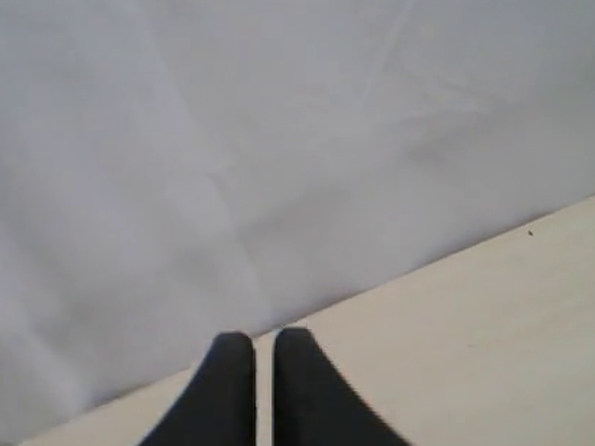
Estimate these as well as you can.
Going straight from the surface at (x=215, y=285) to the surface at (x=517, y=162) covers 0.32 metres.
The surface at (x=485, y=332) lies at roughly 0.57 metres from the camera.
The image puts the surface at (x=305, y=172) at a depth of 0.69 metres.
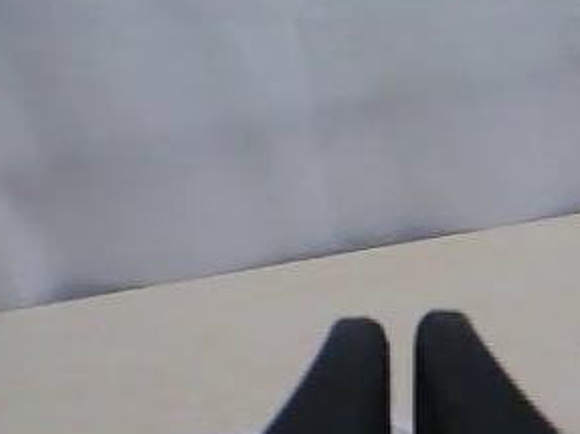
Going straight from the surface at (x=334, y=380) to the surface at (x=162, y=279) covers 0.70 metres.
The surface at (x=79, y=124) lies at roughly 0.74 metres from the camera.
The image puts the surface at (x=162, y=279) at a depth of 0.79 metres.
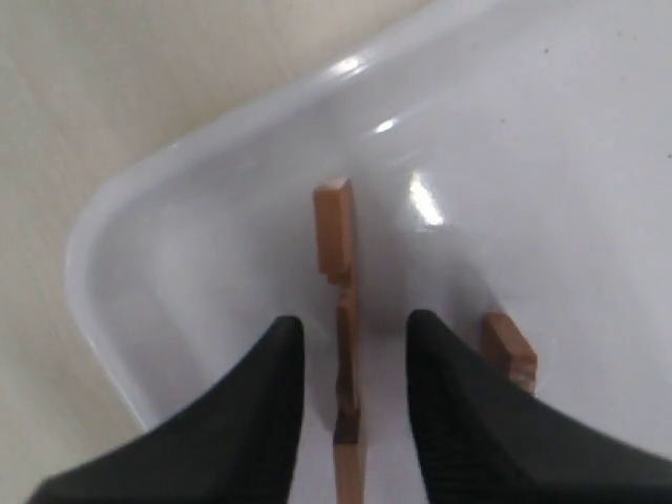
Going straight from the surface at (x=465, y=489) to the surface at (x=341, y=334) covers 0.05 metres.
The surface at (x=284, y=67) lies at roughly 0.13 metres from the camera.
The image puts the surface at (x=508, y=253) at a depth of 0.13 metres.
